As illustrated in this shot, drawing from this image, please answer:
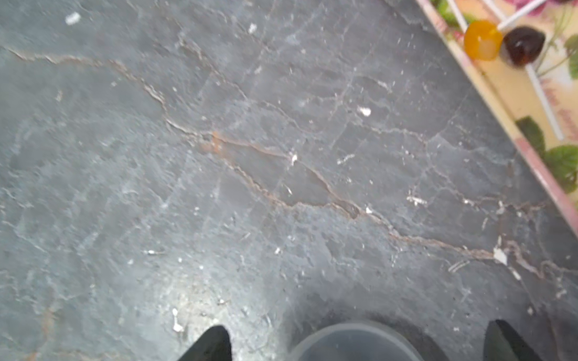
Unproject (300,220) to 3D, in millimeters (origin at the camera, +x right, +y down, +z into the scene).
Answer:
(6, 14, 139)

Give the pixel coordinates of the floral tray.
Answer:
(545, 161)

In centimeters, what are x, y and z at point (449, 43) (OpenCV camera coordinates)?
(6.0, -4.8, 12.1)

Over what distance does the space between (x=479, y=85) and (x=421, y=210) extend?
0.047 meters

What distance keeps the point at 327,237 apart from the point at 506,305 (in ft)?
0.214

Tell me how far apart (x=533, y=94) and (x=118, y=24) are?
0.205m

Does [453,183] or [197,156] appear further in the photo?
[197,156]

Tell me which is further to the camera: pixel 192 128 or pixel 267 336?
pixel 192 128

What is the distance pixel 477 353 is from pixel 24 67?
250 millimetres

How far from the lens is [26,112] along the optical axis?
0.664 ft

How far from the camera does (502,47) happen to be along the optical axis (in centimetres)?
12.4

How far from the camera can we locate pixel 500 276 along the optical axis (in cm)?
11.0

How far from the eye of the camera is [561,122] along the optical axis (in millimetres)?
111

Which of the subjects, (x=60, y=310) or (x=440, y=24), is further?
(x=60, y=310)

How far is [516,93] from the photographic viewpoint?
11.9 cm

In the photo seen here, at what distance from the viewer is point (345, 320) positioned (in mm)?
124

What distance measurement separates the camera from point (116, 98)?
0.614 ft

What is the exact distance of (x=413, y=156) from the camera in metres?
0.131
